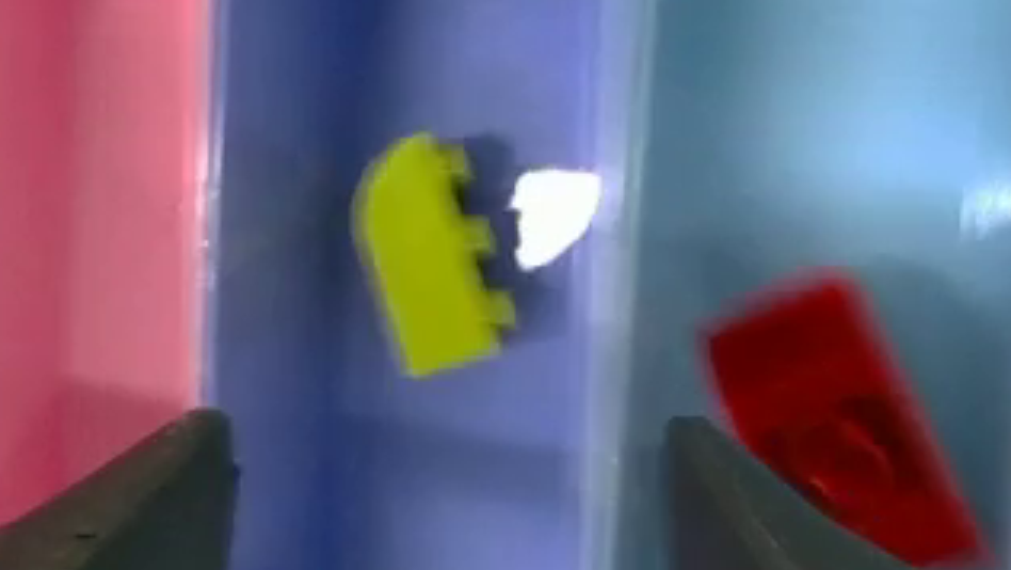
**Question:** In standard image pixel coordinates, would the check x(the yellow-green lego at (417, 241)) > x(the red lego at (817, 401)) pass?
**Answer:** No

**Question:** If the red lego at (817, 401) is pushed straight away from the yellow-green lego at (417, 241), which way does the red lego at (817, 401) slide in the image, right or left?
**Answer:** Right

